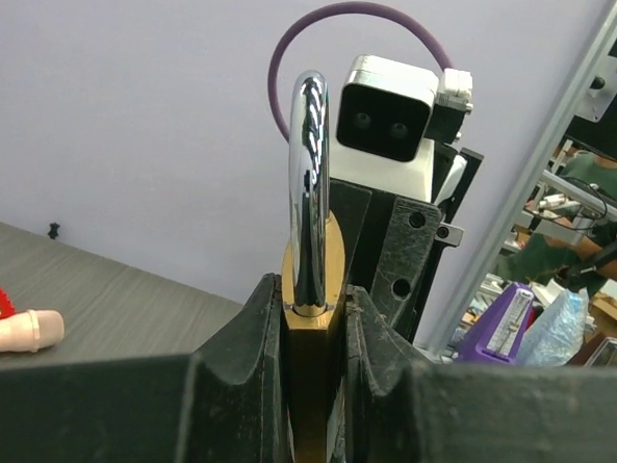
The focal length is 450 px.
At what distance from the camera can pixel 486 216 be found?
791 mm

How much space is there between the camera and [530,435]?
1.22 inches

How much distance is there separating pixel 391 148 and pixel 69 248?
0.72 meters

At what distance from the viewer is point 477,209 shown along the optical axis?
0.79 metres

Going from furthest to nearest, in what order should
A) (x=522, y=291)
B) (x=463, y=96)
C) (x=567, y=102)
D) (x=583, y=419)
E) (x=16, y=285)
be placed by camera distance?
(x=522, y=291)
(x=567, y=102)
(x=16, y=285)
(x=463, y=96)
(x=583, y=419)

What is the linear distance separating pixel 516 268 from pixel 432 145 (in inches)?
55.52

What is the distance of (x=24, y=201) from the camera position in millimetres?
820

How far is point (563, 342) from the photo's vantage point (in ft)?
2.73

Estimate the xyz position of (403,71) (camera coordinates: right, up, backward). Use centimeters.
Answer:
(4.3, 7.3, -20.2)

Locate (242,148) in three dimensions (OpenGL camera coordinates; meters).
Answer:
(-0.110, 0.141, -0.771)

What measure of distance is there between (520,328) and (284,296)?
2.680 ft

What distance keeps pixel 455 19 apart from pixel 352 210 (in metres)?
0.62

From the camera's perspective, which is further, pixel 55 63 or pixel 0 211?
pixel 0 211

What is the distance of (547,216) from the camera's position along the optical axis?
90.5cm

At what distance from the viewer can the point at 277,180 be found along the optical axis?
2.580 feet

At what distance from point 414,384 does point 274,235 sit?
790 mm

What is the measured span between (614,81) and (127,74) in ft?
2.83

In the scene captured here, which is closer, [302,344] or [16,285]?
[302,344]

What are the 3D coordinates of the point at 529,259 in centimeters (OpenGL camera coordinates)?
(73.0, -9.3, -144.8)

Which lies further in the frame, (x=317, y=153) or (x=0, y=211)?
(x=0, y=211)

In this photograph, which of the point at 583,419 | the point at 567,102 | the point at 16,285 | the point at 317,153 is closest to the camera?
the point at 583,419

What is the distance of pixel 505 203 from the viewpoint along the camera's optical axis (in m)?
0.78

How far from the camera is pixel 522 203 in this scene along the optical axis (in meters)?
0.77
